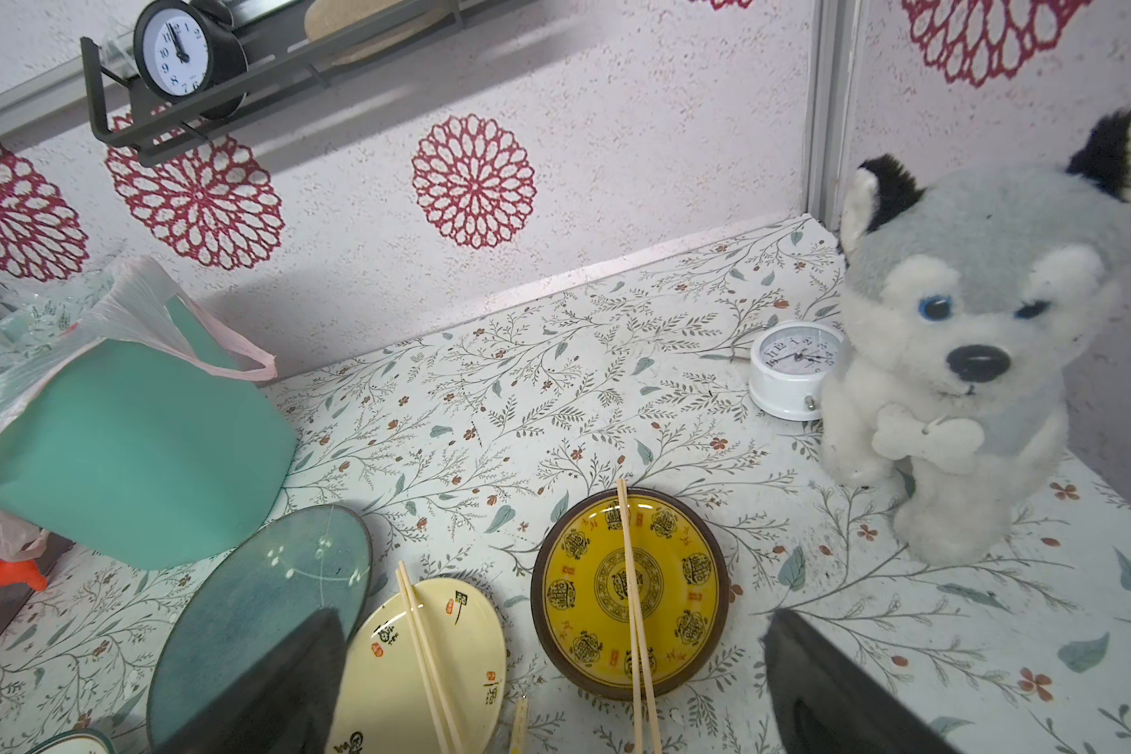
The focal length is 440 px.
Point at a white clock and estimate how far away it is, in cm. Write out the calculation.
Pixel: (793, 369)
Opposite edges: (773, 416), (805, 321)
Size in the image = √((805 - 773)² + (416 - 321)²) = 100 px
Actual size ≈ 9.6 cm
Distance from the camera = focal length · actual size / size in the image = 440 · 9.6 / 100 = 42.2 cm
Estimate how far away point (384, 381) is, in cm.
66.5
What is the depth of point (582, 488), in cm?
43.2
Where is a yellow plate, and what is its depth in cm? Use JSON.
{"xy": [681, 580], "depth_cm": 34.1}
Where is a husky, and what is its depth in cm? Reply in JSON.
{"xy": [976, 307], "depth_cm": 21.8}
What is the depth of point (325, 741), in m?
0.091
